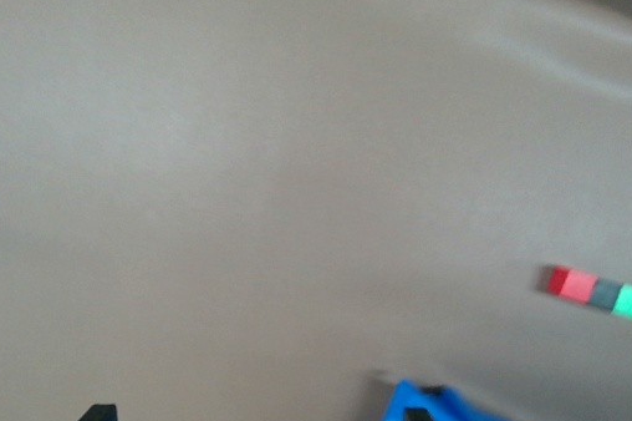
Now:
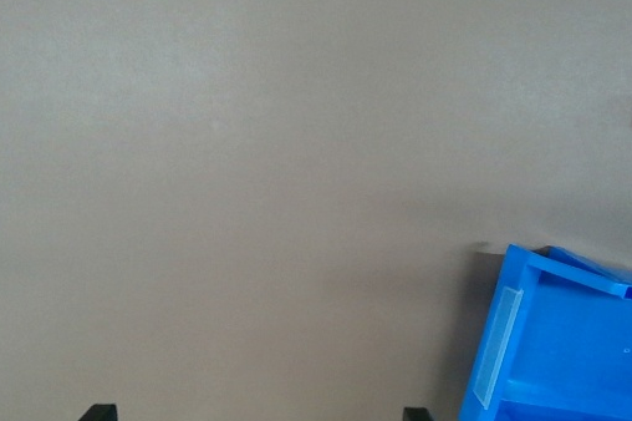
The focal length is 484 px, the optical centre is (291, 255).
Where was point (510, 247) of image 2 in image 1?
[401, 382]
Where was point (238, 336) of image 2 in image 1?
[131, 415]
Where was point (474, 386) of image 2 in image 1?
out of view
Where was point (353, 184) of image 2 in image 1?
[268, 291]
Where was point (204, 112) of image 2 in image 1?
[143, 198]
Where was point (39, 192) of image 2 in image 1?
out of view
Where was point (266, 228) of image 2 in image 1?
[179, 315]
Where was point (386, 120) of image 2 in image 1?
[308, 239]
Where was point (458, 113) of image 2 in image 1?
[374, 246]
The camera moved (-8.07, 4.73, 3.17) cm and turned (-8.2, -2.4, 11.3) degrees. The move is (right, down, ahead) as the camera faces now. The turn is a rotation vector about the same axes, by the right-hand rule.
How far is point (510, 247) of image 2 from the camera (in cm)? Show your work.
In image 1: (401, 382)
Lens distortion: small
Without the rotation = (401, 382) rotated by (8.2, 2.4, -11.3) degrees = (435, 286)
Shift in x = 435 - 510 = -75 px
Pixels from centre = 435 - 291 = 144 px
Depth = (focal length * move right - pixels from centre * move ahead) / shift = (484 * (-8.07) - 144 * 3.17) / (-75) = (-3905.88 - 456.48) / (-75) = -4362.36 / (-75) = 58.2 cm
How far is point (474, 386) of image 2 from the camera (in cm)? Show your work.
In image 1: out of view, so can't triangulate
Estimated depth: about 62.9 cm
